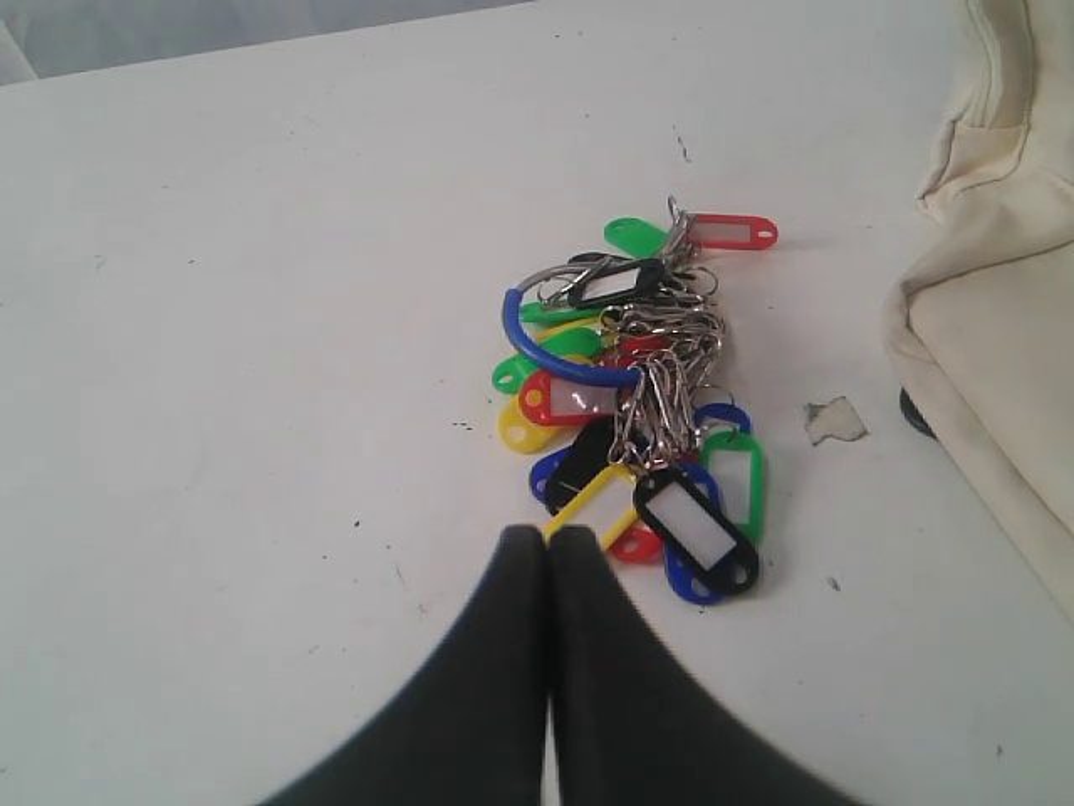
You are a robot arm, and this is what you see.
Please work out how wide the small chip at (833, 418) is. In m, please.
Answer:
I'd put it at 0.021 meters.
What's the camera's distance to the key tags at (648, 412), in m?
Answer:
That's 0.300 meters.
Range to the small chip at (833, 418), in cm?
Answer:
I'd say 30.9 centimeters.
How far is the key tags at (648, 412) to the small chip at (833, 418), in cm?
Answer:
That's roughly 7.0 centimeters.
